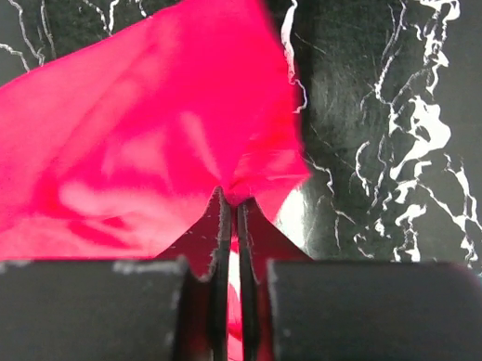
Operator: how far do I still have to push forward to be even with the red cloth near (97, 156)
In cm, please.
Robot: 7.3 cm
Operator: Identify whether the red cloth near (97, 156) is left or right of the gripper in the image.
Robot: left
